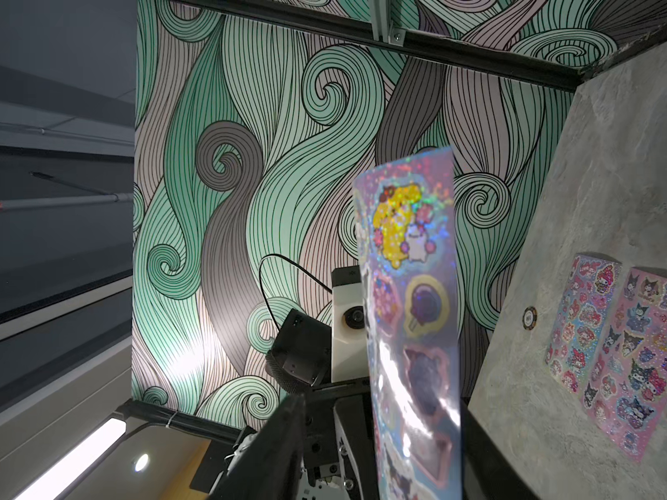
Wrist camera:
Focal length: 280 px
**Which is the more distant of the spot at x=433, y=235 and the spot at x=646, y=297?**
Looks like the spot at x=646, y=297.

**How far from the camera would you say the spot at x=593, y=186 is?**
Somewhere near 0.360 metres.

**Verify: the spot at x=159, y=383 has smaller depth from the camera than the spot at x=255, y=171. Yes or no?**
No.

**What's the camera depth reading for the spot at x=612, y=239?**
It's 0.311 metres away.

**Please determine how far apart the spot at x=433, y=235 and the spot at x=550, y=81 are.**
Straight line: 0.638 metres.

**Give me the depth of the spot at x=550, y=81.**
Around 0.486 metres.

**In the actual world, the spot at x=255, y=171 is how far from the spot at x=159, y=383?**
Approximately 0.695 metres.

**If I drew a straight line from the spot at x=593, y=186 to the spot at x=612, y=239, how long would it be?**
About 0.091 metres, straight-line.

